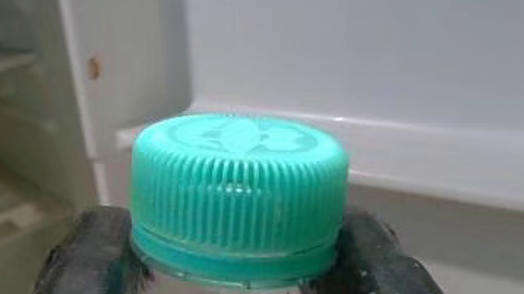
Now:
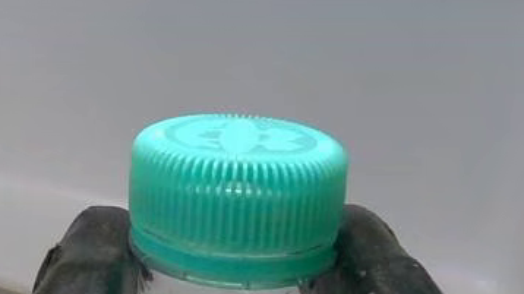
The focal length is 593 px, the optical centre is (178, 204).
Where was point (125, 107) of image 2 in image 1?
[333, 44]
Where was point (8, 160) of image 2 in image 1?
[233, 92]
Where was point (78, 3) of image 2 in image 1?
out of view
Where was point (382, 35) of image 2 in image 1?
out of view
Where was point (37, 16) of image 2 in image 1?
out of view
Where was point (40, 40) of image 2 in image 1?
[271, 0]
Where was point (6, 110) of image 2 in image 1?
[237, 54]
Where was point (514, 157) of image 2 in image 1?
out of view
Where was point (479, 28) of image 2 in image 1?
out of view
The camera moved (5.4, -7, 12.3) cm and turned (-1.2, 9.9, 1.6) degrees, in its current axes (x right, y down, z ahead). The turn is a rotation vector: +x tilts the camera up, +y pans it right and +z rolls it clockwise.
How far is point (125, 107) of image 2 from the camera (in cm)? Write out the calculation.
Same point in image 1: (333, 44)
Lens distortion: small
Corrected for the turn = (333, 44) rotated by (1.2, -9.9, -1.6) degrees = (223, 33)
Parallax in x = 223 - 125 = 98 px
Pixels from centre = 223 - 178 = 45 px
Depth = (focal length · move right - pixels from centre · move ahead) / parallax = (593 · 5.4 - 45 · 12.3) / 98 = (3202.2 - 553.5) / 98 = 2648.7 / 98 = 27.0 cm
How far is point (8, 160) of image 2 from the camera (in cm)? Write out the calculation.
Same point in image 1: (233, 92)
Lens distortion: small
Corrected for the turn = (233, 92) rotated by (1.2, -9.9, -1.6) degrees = (127, 79)
Parallax in x = 127 - 8 = 119 px
Pixels from centre = 127 - 178 = -51 px
Depth = (focal length · move right - pixels from centre · move ahead) / parallax = (593 · 5.4 - (-51) · 12.3) / 119 = (3202.2 - (-627.3)) / 119 = 3829.5 / 119 = 32.2 cm
